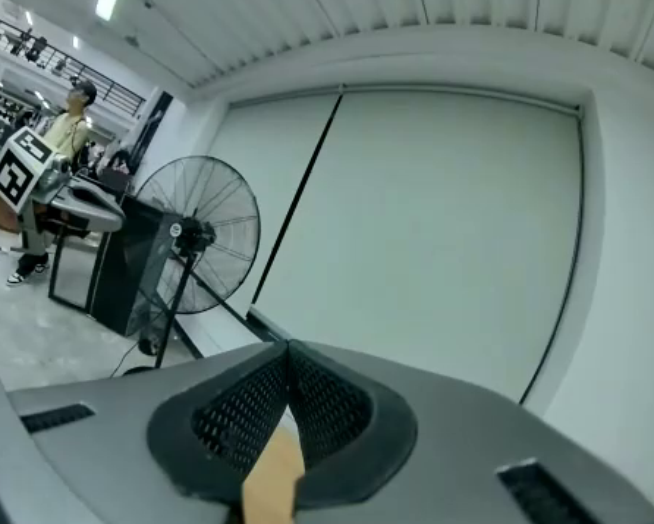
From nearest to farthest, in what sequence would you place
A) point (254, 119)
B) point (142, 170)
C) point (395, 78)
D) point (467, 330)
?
1. point (467, 330)
2. point (395, 78)
3. point (254, 119)
4. point (142, 170)

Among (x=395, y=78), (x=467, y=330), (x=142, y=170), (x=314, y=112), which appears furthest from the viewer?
(x=142, y=170)

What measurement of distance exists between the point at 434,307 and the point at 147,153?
4939 millimetres

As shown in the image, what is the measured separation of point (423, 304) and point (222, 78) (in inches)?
126.23

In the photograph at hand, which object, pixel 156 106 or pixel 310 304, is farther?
pixel 156 106

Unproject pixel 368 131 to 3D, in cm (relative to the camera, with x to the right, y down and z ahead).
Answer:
(31.2, -88.9, 138.4)

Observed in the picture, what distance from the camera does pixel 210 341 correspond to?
1.50m

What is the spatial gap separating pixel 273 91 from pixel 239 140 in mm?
626

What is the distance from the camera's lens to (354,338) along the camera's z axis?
1255 mm

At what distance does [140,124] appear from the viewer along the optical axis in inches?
176.52

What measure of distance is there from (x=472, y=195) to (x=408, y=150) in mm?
471

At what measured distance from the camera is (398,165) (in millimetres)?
1274

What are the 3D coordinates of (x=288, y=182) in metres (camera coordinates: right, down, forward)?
(-0.293, -0.614, 1.628)

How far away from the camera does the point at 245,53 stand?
1645mm

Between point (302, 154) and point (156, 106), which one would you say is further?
point (156, 106)

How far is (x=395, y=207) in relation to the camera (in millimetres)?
1254

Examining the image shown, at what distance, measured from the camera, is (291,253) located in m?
1.52

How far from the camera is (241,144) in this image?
6.549 ft

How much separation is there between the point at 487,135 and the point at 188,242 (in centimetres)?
172.4

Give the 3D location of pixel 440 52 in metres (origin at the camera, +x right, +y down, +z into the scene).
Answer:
(0.754, -1.236, 0.962)

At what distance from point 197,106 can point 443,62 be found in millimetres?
3145

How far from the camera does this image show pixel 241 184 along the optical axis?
0.88 m

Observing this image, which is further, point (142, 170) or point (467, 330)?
point (142, 170)
